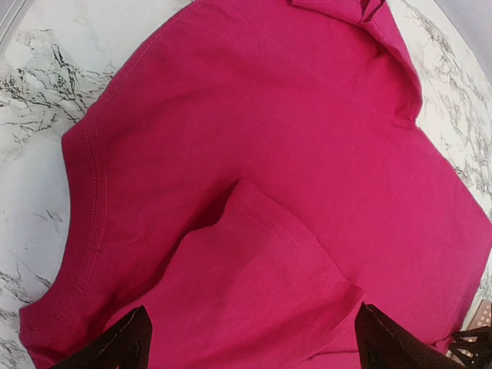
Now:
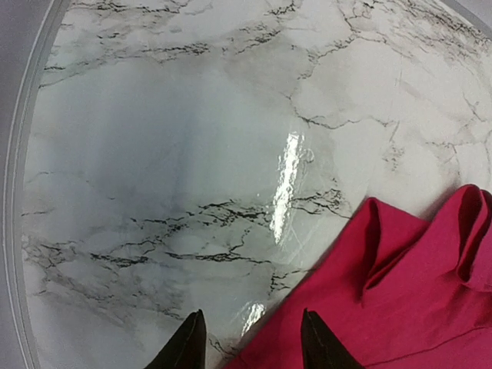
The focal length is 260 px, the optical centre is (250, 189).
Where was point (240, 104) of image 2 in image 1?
out of view
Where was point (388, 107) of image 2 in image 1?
out of view
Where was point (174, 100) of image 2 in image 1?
out of view
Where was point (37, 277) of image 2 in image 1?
out of view
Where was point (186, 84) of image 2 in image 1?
out of view
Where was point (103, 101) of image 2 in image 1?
out of view
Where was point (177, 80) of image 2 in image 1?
out of view
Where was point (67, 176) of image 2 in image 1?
out of view
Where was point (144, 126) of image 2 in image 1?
out of view
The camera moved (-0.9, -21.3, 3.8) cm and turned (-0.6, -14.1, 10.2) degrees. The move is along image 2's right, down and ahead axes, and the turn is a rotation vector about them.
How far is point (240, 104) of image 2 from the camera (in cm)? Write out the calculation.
Match in image 1: out of view, so can't triangulate
Depth by eye ≈ 11.1 cm
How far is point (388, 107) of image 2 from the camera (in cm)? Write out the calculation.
Match in image 1: out of view, so can't triangulate
Depth by eye ≈ 11.9 cm
